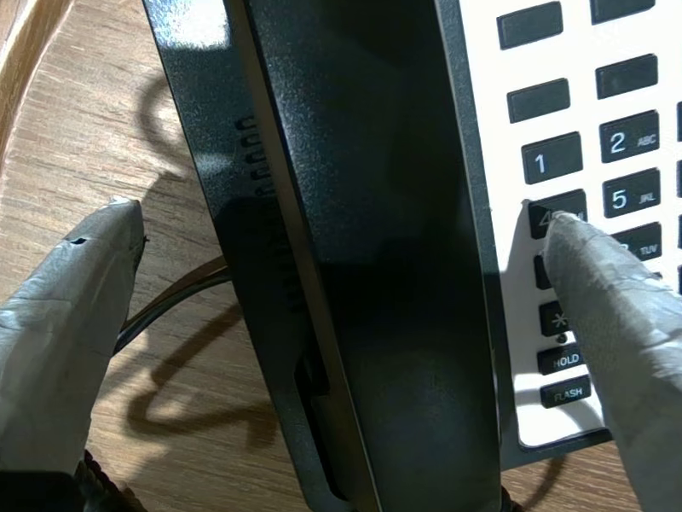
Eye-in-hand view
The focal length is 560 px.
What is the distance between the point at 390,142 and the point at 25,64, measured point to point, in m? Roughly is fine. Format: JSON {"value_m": 0.12}
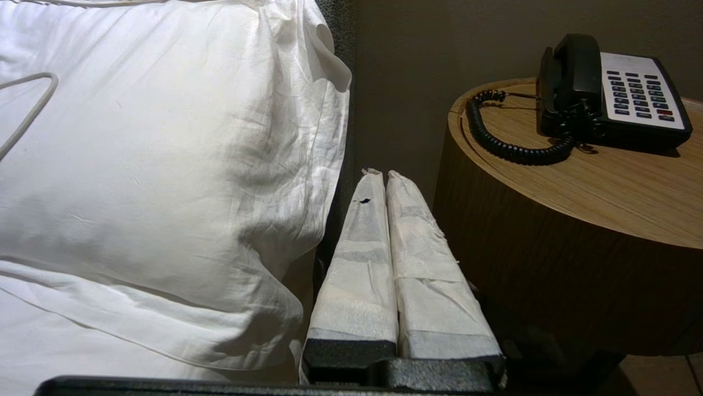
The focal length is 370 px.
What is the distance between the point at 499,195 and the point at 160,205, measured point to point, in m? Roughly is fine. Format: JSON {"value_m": 0.31}
